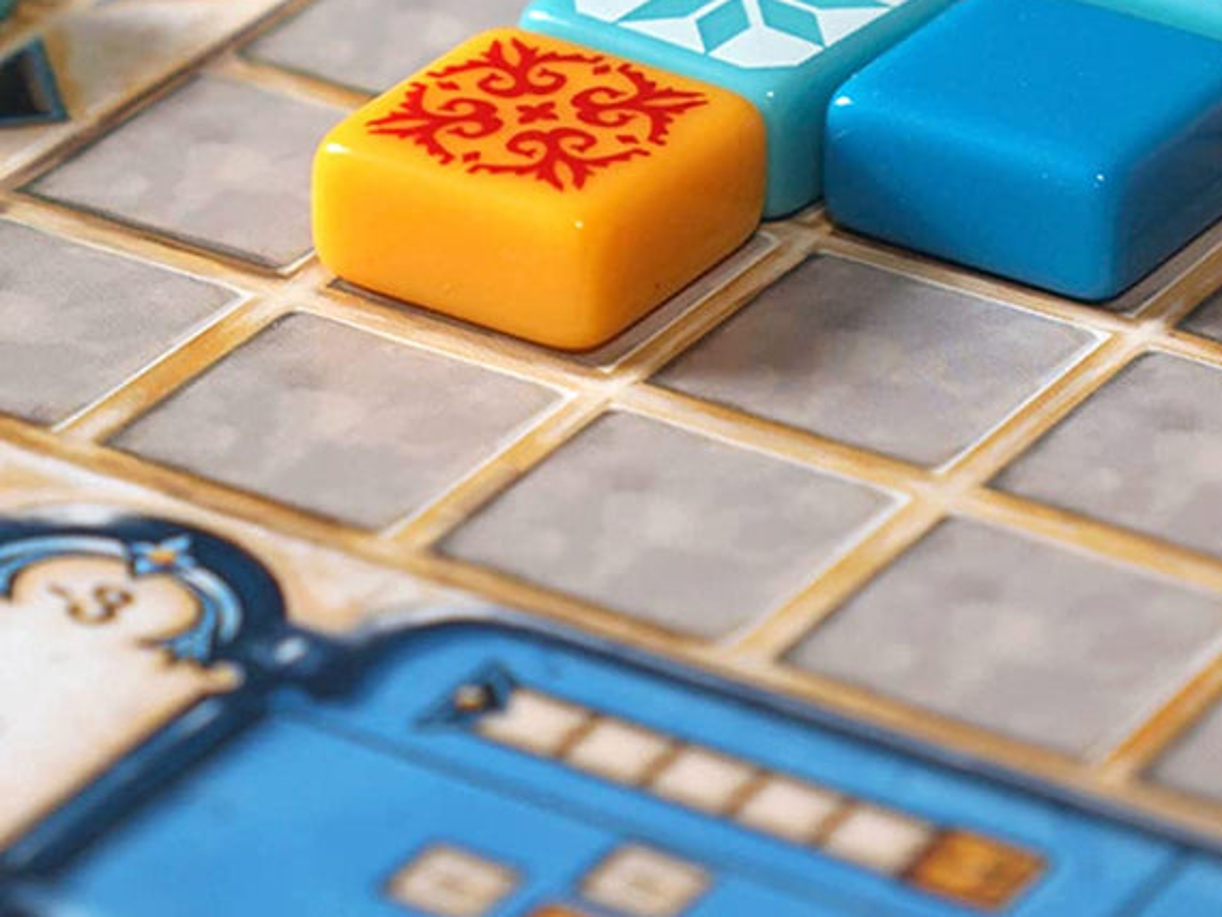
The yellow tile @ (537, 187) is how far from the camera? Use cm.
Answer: around 32.0 cm
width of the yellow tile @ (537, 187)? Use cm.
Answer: around 1.8 cm
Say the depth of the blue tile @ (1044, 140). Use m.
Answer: around 0.327 m
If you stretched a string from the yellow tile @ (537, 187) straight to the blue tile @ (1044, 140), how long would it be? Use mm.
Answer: around 29 mm
